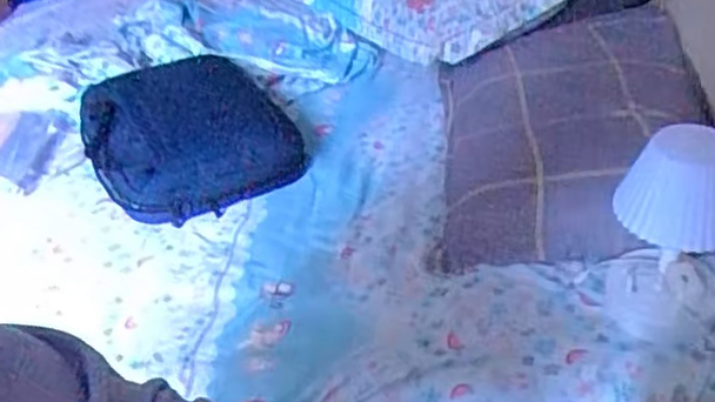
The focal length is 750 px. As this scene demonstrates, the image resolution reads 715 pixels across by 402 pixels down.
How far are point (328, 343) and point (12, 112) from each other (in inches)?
34.51

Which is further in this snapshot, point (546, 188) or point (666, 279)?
point (546, 188)

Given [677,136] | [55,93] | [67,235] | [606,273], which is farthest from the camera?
[55,93]

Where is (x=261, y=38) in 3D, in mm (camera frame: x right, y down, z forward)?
(-197, -335, 1552)

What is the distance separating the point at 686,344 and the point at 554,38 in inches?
26.31

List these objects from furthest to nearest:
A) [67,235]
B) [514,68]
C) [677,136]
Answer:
[514,68], [67,235], [677,136]

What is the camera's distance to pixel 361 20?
147.6 cm

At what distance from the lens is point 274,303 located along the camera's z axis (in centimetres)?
97.2

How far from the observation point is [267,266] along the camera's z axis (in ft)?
3.386

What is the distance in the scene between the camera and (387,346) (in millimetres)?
891

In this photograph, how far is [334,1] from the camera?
1535 millimetres

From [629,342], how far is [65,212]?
854 mm

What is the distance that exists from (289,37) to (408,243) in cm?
65.4

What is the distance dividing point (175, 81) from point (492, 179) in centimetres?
61.9

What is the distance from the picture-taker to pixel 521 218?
0.992 meters

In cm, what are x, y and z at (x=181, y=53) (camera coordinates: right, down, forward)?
(-33.0, -27.7, 141.4)

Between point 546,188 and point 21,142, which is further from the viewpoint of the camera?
point 21,142

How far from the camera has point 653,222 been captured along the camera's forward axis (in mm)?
784

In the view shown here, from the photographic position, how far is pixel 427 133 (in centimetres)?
127.9

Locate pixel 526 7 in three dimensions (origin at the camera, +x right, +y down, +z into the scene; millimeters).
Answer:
(288, -330, 1287)

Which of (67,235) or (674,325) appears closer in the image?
(674,325)

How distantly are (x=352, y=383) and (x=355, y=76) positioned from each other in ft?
2.649

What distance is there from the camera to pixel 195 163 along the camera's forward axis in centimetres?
119.7
